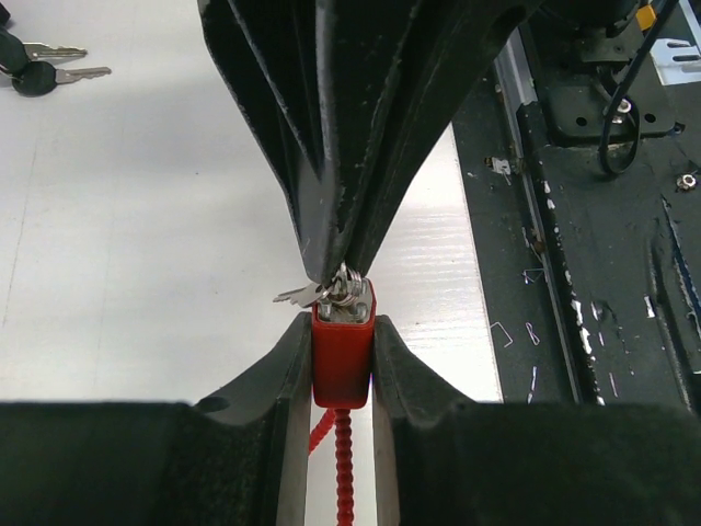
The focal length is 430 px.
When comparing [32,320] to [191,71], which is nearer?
[32,320]

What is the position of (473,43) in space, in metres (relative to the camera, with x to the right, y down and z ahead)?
(0.024, -0.044, 0.082)

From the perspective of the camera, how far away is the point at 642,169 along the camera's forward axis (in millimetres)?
235

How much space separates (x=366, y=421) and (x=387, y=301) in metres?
0.06

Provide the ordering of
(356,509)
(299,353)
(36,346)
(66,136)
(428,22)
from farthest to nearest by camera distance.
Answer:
(66,136), (36,346), (356,509), (299,353), (428,22)

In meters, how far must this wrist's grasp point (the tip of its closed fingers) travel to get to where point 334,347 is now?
0.03

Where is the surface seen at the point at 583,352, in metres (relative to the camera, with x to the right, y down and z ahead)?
(0.112, 0.041, 0.206)

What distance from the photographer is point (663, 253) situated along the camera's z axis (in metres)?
0.22

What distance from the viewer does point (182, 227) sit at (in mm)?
224

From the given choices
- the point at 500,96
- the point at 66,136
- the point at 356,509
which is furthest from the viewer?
the point at 500,96

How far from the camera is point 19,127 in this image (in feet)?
0.80

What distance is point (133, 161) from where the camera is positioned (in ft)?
0.78

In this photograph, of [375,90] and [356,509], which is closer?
[375,90]

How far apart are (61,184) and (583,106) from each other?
0.30 metres

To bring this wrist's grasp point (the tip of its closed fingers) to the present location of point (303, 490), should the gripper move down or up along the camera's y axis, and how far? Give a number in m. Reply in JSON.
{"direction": "down", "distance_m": 0.042}

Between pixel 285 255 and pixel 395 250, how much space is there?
5.7 cm

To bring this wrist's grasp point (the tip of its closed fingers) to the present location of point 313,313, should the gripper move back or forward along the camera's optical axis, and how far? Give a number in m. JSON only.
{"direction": "back", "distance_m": 0.025}

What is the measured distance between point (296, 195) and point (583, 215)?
0.578 ft

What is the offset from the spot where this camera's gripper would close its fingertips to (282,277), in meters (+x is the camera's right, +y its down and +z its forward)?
(-0.032, -0.014, 0.067)

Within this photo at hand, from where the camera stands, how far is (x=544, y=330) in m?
0.23

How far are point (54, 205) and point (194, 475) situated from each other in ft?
0.79

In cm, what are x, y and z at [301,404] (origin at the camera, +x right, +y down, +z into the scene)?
(-1.3, 3.4, 10.6)

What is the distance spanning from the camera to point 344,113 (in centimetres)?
8.1

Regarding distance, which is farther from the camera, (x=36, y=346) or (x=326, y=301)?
(x=36, y=346)

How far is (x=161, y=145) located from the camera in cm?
24.0

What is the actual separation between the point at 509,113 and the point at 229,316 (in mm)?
207

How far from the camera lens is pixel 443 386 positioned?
8.6cm
